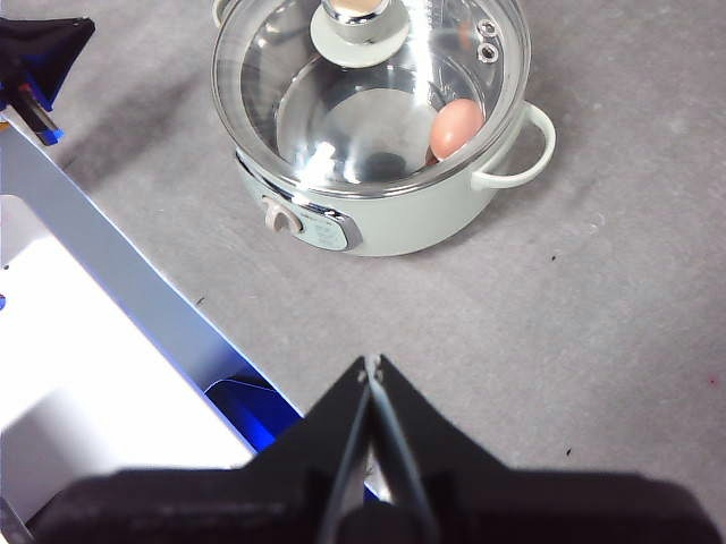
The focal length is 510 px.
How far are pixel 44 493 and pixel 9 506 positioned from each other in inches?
1.06

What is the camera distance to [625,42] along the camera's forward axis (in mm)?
537

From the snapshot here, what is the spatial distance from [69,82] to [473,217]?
1.597 feet

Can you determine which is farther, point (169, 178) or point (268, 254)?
point (169, 178)

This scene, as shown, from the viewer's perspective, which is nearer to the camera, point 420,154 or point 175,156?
point 420,154

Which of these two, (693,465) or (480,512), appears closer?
(480,512)

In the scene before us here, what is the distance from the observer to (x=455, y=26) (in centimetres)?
43.4

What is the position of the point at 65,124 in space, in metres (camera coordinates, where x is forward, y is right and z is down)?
(0.568, -0.339, -0.162)

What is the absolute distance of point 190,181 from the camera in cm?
53.0

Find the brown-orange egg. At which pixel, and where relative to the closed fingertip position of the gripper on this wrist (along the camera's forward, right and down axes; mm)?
(456, 127), offset (300, 72, -147)

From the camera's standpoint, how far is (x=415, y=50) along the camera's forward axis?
18.70 inches

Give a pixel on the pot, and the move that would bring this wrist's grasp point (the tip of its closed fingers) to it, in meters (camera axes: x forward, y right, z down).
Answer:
(398, 217), offset (0.252, 0.020, -0.066)

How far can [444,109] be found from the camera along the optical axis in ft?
1.495

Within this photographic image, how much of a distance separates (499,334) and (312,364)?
0.169 metres

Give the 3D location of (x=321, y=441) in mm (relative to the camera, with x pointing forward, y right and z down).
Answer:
(86, -8, 29)

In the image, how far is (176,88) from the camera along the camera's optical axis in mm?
570

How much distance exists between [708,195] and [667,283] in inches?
3.88

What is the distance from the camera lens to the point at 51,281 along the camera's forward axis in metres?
0.496

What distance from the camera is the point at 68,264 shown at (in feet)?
1.646
